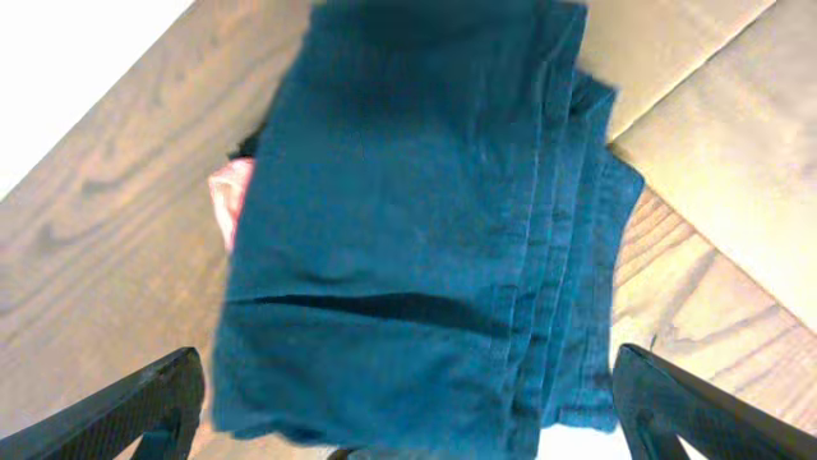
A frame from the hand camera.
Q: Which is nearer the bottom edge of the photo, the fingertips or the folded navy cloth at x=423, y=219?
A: the fingertips
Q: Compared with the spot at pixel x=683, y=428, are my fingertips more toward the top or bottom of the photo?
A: top
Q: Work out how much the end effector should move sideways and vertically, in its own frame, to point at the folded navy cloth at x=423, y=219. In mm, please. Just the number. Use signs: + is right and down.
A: +11, +33
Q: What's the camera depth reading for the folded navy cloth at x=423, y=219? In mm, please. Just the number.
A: 262
